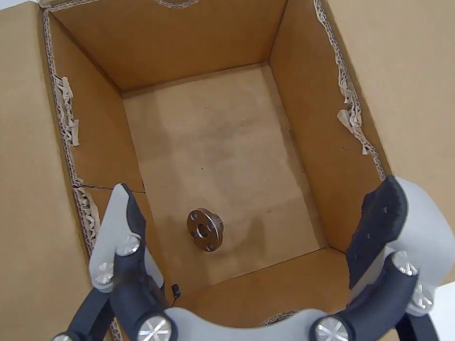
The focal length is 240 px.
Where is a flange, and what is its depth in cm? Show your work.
Position in the image: (204, 230)
Edge pixels: (197, 208), (216, 250)
Apparent size = √((216 - 197)² + (250 - 208)²) = 46 px
Real size ≈ 5.7 cm
Distance from the camera = focal length × real size / apparent size = 240 × 5.7 / 46 = 29.7 cm
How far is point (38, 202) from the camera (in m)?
0.15
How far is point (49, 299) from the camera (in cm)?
15.1
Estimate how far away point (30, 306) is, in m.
0.15
